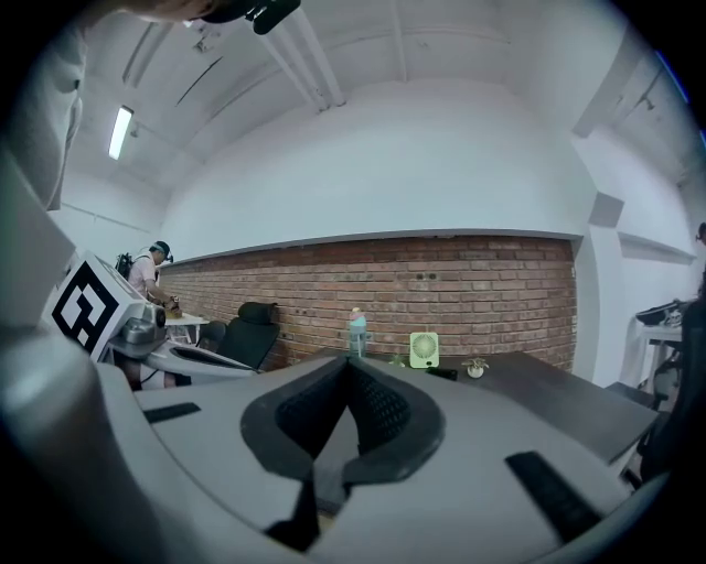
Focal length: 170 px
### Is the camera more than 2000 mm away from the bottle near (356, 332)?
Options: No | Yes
No

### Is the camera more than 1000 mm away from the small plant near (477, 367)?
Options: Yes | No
No

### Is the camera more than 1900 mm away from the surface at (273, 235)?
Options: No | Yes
No

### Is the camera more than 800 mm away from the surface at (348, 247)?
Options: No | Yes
Yes

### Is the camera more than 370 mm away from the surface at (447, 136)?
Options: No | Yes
Yes

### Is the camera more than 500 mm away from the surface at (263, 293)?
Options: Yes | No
Yes

